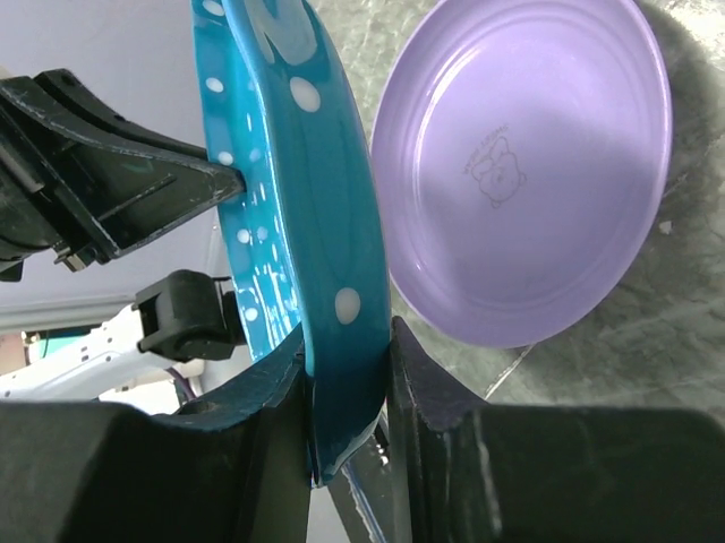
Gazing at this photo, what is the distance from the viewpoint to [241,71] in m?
0.203

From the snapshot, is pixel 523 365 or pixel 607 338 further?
pixel 523 365

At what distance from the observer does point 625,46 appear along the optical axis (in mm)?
199

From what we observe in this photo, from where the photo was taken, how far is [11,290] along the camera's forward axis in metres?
0.701

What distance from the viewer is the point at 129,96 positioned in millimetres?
561

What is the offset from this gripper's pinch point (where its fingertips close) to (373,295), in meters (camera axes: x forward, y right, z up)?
(-0.041, 0.006, 0.012)

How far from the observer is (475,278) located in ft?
0.906

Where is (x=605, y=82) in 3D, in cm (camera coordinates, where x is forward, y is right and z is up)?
(20.7, 11.0, 8.8)

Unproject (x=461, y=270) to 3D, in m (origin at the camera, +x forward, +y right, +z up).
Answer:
(0.285, 0.058, -0.001)

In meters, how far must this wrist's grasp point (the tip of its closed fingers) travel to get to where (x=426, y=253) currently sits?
0.171

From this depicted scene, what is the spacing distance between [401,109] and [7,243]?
256 mm

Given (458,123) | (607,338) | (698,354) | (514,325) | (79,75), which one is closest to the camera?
(698,354)

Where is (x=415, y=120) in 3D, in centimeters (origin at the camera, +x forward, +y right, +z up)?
(31.7, 3.1, 10.6)

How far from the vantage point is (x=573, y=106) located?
0.220m

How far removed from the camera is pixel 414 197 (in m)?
0.327

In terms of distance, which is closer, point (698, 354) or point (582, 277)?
point (698, 354)

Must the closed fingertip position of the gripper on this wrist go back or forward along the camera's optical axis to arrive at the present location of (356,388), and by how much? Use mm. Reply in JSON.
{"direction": "back", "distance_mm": 38}

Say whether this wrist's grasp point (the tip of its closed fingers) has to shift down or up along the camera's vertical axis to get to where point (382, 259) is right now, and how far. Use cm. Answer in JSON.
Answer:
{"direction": "up", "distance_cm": 2.1}

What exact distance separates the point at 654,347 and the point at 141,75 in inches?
24.05

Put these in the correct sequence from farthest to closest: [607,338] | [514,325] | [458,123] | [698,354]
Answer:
[458,123] → [514,325] → [607,338] → [698,354]

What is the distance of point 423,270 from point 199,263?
2.005 ft

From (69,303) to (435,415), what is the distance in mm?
873

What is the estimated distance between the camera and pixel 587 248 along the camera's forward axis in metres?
0.221

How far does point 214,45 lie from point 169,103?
1.497 feet

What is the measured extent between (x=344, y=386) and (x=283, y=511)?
0.032 meters

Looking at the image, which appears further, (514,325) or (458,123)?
(458,123)

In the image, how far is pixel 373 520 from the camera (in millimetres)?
396
